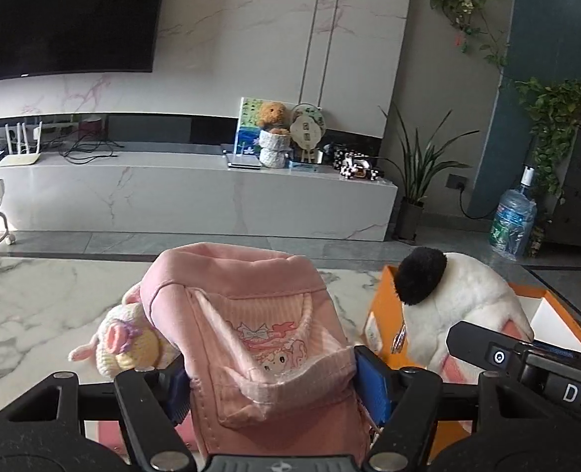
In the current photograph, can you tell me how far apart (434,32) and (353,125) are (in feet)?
2.47

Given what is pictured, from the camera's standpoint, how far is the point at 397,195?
2.06 meters

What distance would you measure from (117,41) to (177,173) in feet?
2.14

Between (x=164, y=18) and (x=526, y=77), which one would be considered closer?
(x=164, y=18)

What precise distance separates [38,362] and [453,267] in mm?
432

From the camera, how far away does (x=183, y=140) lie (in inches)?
67.50

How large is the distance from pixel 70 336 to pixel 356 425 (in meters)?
0.41

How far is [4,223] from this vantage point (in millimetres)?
1233

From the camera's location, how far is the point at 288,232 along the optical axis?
1.75 metres

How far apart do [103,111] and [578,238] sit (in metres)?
3.31

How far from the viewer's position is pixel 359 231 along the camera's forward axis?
1846 millimetres

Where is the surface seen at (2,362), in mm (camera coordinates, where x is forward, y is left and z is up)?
(323, 339, -142)

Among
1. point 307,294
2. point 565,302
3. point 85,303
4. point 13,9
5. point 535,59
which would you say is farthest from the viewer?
point 535,59

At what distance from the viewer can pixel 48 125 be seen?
1.44 m

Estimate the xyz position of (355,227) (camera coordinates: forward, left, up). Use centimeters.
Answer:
(183.4, -32.2, 4.4)

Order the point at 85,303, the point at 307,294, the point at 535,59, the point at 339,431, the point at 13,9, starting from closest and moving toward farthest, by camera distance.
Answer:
the point at 339,431, the point at 307,294, the point at 85,303, the point at 13,9, the point at 535,59

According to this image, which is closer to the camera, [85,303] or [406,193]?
[85,303]

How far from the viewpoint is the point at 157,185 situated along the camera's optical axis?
4.902 feet

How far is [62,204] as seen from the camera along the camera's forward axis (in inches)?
55.28

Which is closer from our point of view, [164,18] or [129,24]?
[129,24]

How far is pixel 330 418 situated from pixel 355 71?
1882mm

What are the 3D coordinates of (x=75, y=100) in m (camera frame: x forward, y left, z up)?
(1.453, 0.994, 0.652)

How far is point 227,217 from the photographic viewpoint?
1.64m
